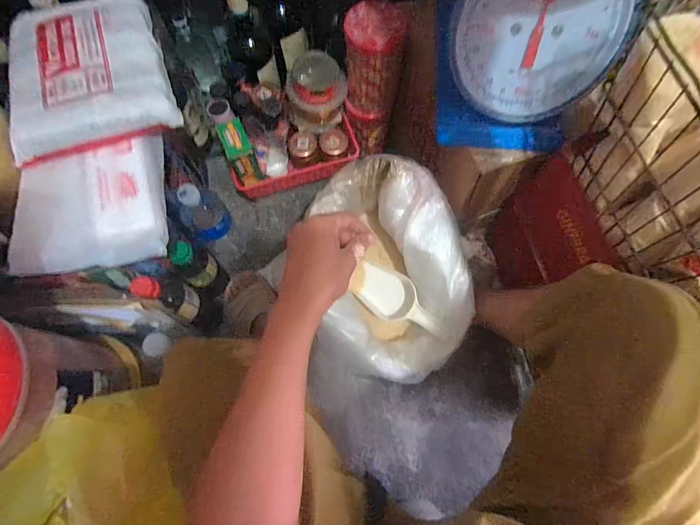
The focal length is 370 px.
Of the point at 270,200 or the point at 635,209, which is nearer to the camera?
the point at 635,209

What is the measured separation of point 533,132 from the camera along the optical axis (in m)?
0.535

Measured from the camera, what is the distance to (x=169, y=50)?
31.51 inches

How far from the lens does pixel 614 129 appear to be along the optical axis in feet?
1.295

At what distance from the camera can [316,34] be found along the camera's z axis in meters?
0.805

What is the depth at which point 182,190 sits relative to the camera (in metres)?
0.572

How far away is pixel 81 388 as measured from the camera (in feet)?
1.389

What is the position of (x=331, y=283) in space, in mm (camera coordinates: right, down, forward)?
(-16, 18, 316)

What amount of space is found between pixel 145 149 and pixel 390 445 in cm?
66.9

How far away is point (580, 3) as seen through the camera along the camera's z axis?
1.403 feet

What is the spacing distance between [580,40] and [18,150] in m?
0.708

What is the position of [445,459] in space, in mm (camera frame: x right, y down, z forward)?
(190, 392, 735)

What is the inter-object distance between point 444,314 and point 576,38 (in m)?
0.429

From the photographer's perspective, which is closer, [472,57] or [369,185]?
[472,57]

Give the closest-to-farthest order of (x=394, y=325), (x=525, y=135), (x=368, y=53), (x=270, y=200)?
(x=525, y=135)
(x=368, y=53)
(x=394, y=325)
(x=270, y=200)

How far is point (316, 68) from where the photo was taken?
0.677 m

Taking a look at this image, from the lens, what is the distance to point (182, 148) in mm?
762

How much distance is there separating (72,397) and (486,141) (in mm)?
620

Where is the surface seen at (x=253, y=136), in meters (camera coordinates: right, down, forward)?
(-0.189, -0.248, 0.723)

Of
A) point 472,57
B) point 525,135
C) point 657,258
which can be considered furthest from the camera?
point 525,135

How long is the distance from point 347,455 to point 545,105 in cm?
69.6

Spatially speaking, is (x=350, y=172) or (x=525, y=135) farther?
(x=350, y=172)

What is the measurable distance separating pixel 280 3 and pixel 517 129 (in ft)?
1.807
